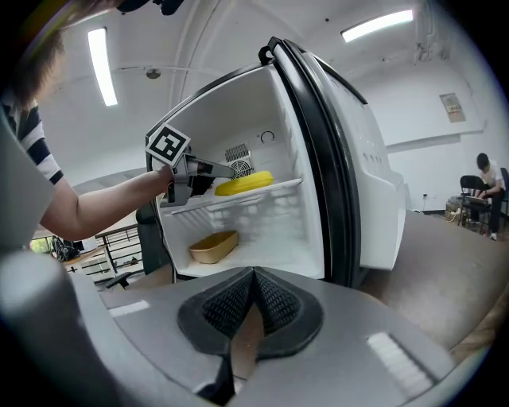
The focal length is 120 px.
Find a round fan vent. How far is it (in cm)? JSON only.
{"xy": [241, 167], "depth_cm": 42.3}
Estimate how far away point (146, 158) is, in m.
0.275
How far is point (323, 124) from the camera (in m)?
0.126
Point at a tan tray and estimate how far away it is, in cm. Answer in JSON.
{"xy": [209, 250], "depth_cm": 31.1}
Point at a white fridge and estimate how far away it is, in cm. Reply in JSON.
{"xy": [329, 219], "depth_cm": 15.2}
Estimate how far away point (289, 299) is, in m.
0.061
